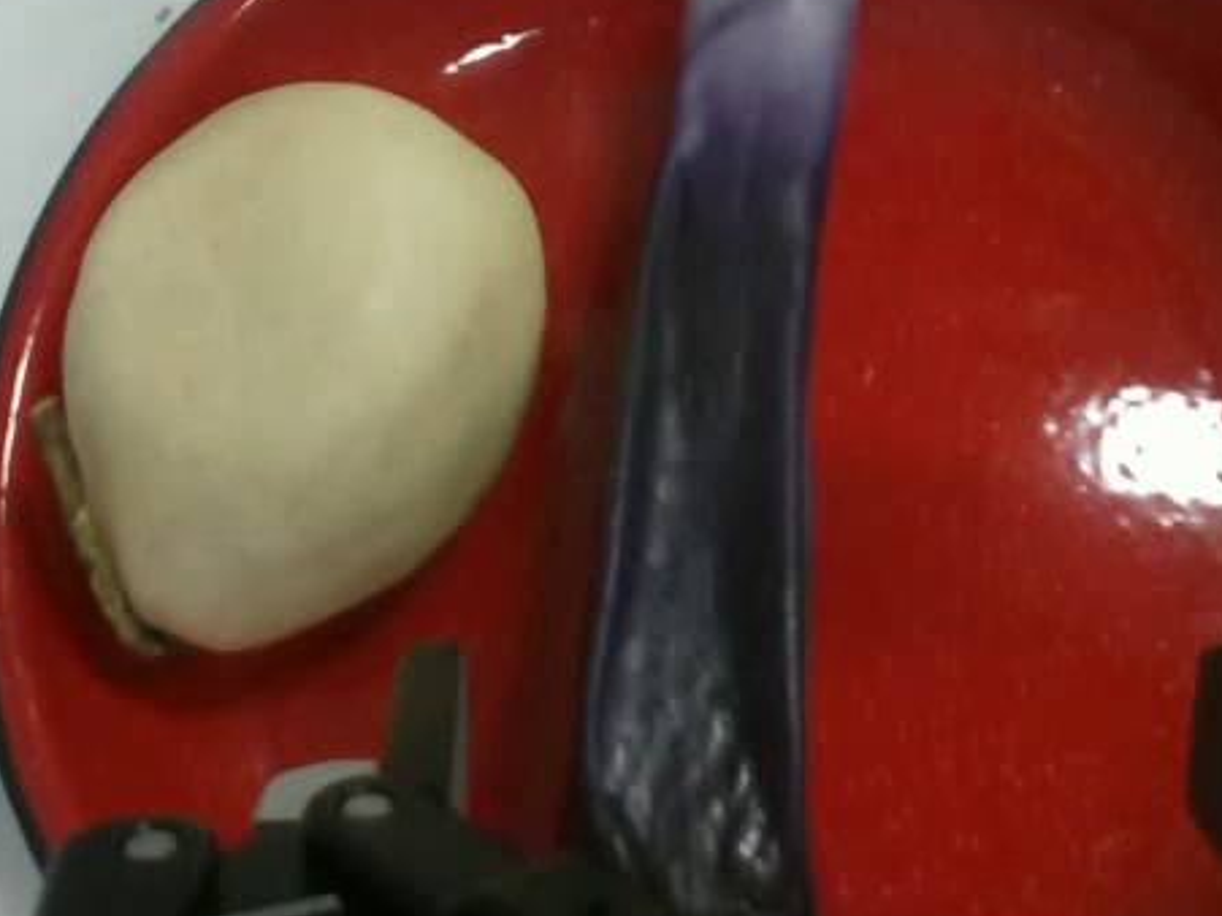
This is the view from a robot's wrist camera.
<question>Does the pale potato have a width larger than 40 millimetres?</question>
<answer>yes</answer>
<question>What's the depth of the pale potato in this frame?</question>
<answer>about 240 millimetres</answer>
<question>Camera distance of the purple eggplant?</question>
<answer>about 250 millimetres</answer>
